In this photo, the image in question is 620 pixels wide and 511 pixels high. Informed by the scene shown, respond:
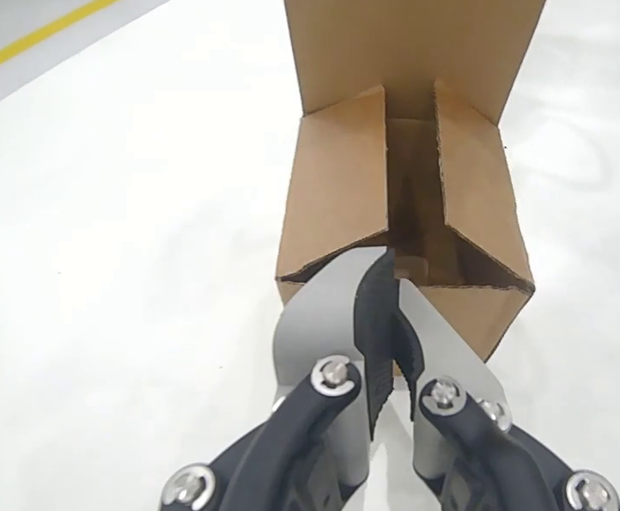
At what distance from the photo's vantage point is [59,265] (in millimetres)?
248

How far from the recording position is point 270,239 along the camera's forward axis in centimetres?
24.4

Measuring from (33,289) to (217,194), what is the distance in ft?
0.360

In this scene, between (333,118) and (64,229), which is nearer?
(333,118)

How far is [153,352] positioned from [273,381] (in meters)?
0.062

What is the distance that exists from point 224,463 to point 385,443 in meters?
0.107

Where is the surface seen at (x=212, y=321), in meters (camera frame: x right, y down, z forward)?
(-0.049, 0.033, 0.216)

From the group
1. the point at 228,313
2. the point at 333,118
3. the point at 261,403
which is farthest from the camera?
the point at 228,313

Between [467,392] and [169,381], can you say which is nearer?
[467,392]

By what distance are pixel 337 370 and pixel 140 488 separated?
0.454ft

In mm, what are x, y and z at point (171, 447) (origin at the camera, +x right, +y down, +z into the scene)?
(-59, 82, 181)

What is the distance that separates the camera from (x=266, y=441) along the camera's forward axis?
74mm

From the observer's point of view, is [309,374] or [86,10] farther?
[86,10]

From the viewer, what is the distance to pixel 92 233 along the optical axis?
0.851 feet

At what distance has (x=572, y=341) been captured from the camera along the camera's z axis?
18.6 centimetres

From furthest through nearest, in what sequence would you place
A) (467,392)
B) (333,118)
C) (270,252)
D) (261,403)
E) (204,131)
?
1. (204,131)
2. (270,252)
3. (261,403)
4. (333,118)
5. (467,392)

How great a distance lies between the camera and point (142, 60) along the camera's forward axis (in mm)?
362

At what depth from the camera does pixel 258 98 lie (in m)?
0.324

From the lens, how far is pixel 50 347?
0.715 ft

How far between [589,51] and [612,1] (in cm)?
12.5

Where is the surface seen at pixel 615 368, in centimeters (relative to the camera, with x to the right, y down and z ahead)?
(15.0, 5.5, 17.4)

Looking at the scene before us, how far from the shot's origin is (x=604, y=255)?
21.5 cm

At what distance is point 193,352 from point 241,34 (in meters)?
0.292
